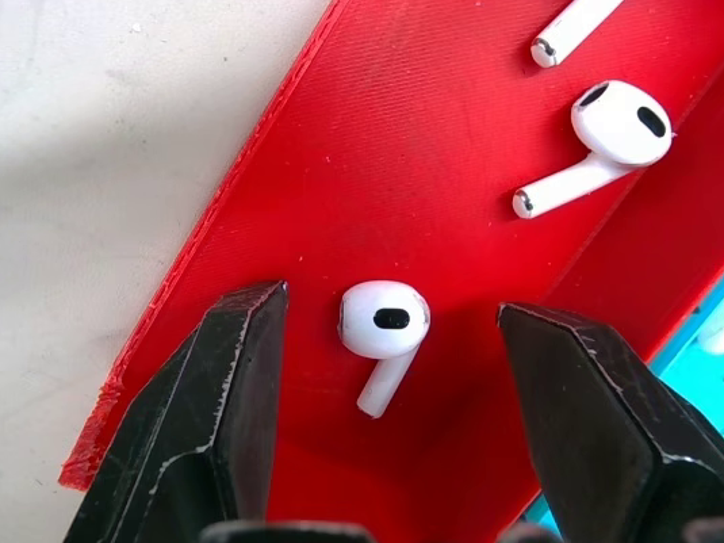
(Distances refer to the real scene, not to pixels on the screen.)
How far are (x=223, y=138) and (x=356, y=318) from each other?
0.040 metres

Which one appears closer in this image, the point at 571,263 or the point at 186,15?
the point at 186,15

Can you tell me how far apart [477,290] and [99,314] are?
0.074 meters

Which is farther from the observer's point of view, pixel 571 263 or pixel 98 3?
pixel 571 263

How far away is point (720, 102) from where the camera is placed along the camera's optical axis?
103 mm

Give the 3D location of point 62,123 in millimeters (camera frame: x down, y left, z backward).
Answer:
(-25, 50, -89)

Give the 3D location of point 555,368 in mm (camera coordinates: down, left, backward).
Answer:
(15, -31, -84)

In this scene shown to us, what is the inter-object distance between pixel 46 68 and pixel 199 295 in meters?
0.046

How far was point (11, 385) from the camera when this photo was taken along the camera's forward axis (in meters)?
0.099

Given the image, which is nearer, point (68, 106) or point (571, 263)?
point (68, 106)

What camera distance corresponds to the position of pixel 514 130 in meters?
0.103

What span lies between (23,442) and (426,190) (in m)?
0.093

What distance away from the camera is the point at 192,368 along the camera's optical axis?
70 millimetres

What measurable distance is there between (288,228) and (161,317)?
0.099ft

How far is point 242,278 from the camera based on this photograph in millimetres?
102

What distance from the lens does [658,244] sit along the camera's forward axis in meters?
0.099

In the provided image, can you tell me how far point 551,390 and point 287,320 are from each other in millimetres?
50

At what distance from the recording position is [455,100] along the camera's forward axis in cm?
9.9

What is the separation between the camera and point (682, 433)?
0.063m

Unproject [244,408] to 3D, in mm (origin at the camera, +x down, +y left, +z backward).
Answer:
(17, 15, -67)

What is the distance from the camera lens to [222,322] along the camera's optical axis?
83 millimetres
